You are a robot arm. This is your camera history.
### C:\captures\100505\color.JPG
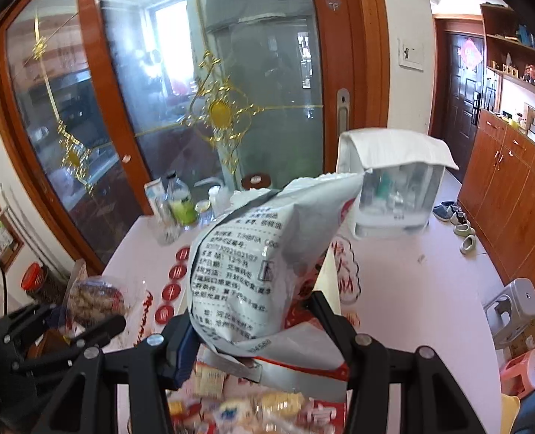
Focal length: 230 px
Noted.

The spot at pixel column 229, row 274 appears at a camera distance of 0.08 meters.
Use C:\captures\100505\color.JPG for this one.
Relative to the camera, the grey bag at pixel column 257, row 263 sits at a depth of 0.08 meters.
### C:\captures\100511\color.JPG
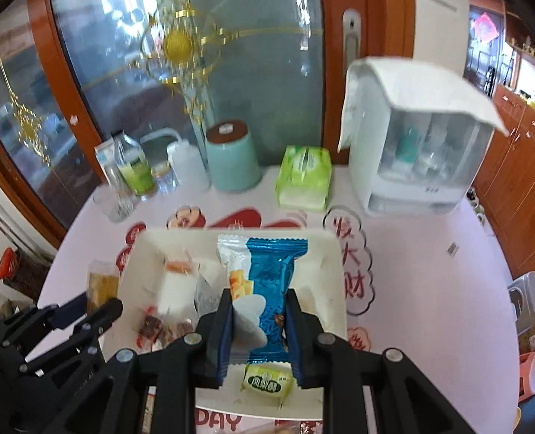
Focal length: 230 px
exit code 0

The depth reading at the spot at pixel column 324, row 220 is 0.43 meters.
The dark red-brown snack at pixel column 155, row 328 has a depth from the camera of 0.29 meters.
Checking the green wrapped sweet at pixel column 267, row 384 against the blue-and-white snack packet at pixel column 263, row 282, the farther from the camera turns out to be the green wrapped sweet.
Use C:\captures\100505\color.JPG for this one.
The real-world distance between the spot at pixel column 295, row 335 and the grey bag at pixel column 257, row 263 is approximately 0.03 meters.
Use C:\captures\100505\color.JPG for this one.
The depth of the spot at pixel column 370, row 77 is 0.48 meters.
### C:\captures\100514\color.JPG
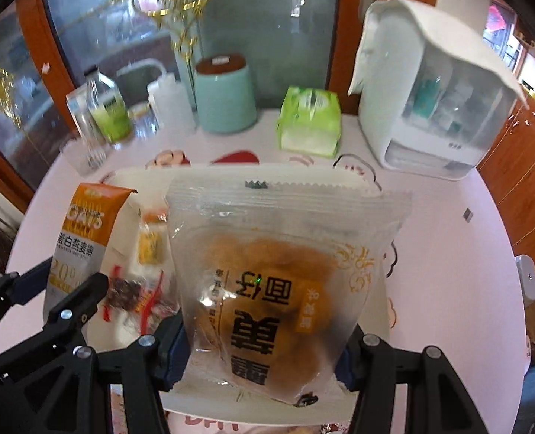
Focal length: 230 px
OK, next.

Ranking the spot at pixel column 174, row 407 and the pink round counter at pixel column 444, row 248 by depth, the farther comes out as the pink round counter at pixel column 444, row 248.
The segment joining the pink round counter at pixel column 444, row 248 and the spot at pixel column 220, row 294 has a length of 0.36 meters.
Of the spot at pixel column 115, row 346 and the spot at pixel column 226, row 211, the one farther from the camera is the spot at pixel column 115, row 346.
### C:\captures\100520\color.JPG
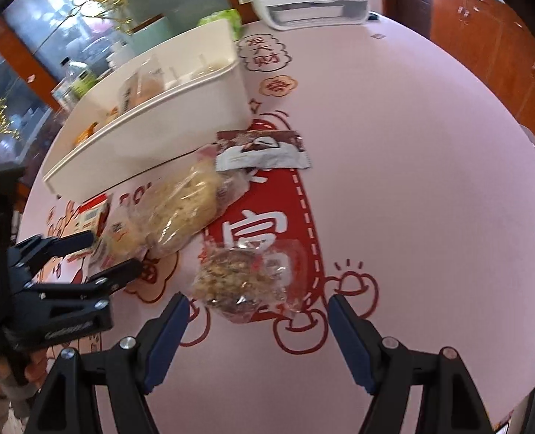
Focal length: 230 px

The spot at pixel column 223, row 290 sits 0.14 meters from the camera.
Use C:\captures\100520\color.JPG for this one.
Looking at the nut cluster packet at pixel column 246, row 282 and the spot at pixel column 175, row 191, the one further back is the spot at pixel column 175, row 191.
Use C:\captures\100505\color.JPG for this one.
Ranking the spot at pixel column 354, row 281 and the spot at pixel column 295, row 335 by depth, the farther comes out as the spot at pixel column 354, row 281.
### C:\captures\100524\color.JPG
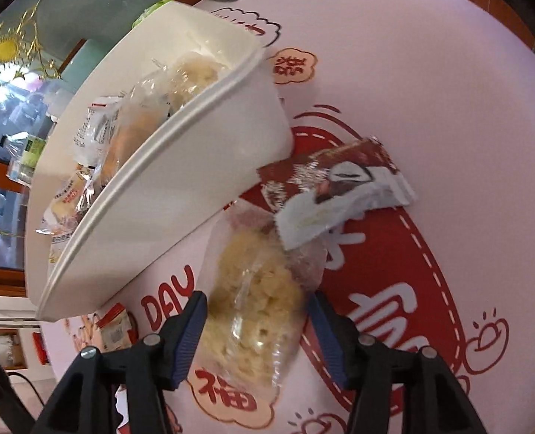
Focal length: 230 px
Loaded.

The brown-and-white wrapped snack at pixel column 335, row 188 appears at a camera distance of 0.11 meters.
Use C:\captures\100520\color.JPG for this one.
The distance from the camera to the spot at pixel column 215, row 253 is 0.18 meters.
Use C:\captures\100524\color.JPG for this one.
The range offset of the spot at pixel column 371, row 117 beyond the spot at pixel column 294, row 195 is 0.02 meters.
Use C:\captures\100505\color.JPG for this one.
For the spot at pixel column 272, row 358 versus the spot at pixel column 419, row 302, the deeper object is the spot at pixel column 419, row 302.
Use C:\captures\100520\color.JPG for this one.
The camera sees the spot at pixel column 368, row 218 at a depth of 0.17 meters.
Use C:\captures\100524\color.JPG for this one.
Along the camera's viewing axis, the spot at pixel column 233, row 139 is 0.10 meters out.
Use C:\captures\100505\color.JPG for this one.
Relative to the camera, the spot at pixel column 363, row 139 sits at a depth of 0.45 meters.
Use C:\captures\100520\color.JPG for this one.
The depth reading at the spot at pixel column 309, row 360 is 0.14 meters.
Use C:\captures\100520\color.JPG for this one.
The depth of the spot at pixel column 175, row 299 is 0.10 meters.
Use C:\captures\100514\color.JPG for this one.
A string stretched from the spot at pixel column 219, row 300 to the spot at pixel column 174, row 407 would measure 0.13 meters.
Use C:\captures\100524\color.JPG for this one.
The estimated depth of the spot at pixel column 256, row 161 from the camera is 0.13 meters.
